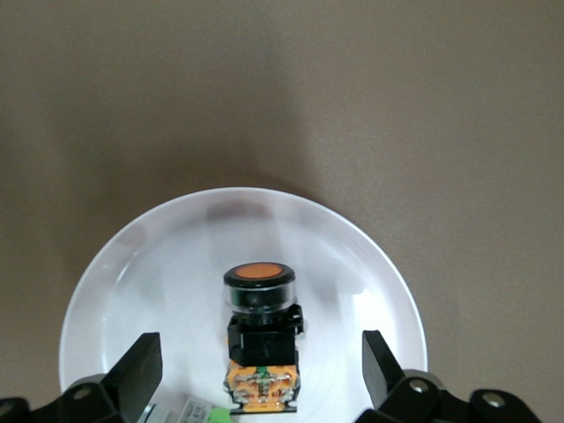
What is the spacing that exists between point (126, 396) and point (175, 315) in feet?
0.221

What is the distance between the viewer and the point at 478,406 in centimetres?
9.3

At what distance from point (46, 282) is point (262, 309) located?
12.6 centimetres

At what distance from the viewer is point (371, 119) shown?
177 millimetres

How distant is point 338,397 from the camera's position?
7.27 inches

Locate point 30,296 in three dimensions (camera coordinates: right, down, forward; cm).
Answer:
(-14.0, 4.6, 18.7)

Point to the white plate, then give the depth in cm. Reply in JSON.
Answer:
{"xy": [132, 274], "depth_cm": 17.9}

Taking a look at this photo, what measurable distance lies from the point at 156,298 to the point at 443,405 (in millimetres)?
142

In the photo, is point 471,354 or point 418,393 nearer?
point 418,393

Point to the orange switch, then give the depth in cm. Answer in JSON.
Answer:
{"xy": [258, 339], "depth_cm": 15.6}

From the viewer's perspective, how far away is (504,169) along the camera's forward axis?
0.178 meters

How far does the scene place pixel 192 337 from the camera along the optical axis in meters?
0.184

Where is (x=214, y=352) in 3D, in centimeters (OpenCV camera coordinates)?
(-3.8, 7.6, 18.5)

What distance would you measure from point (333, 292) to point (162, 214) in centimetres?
9.6

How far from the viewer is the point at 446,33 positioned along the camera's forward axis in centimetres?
17.3

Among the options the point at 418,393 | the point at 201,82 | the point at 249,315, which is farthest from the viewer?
the point at 201,82

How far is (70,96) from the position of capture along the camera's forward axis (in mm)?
178

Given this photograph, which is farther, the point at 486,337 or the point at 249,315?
the point at 486,337

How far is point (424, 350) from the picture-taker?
0.543ft
